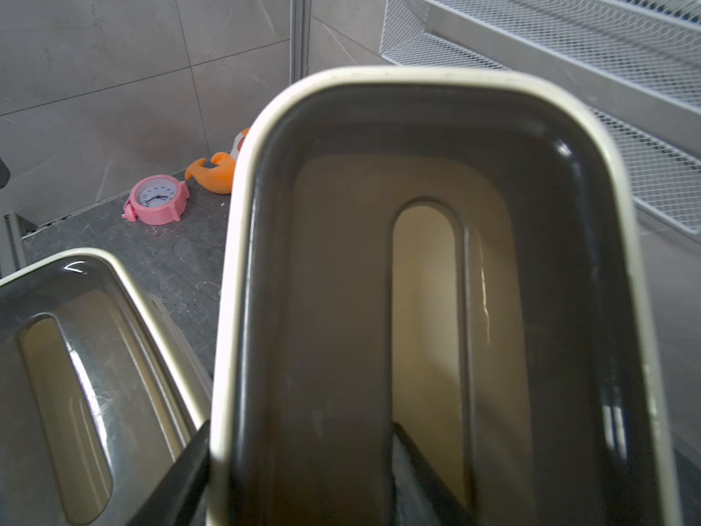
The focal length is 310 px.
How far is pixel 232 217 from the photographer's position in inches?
3.28

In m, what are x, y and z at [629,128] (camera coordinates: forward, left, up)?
(0.426, -0.332, 0.153)

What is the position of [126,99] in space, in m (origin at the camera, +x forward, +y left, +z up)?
(0.570, 0.464, 0.318)

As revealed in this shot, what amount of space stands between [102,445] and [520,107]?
22.3 centimetres

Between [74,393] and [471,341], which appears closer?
[471,341]

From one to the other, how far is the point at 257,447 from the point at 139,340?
134mm

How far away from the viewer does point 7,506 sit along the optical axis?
0.392 feet

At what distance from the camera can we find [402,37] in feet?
1.63

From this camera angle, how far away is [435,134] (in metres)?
0.10

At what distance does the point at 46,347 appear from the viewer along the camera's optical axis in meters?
0.16

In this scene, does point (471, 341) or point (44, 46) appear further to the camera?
point (44, 46)

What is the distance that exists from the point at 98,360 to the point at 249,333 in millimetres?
146

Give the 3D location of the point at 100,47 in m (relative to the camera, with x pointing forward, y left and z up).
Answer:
(0.493, 0.455, 0.368)

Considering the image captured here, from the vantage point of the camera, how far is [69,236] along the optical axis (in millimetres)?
538

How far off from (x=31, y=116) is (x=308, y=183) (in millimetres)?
728

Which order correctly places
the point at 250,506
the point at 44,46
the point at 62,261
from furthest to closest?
the point at 44,46 > the point at 62,261 > the point at 250,506

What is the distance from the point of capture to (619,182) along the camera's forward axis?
3.87 inches

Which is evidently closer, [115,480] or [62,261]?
[115,480]

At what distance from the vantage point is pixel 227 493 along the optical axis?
72 millimetres

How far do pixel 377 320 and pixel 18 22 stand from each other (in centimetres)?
71.8

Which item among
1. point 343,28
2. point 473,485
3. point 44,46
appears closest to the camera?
point 473,485

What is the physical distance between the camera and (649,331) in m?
0.10

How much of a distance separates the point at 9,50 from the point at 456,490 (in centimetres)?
76.9
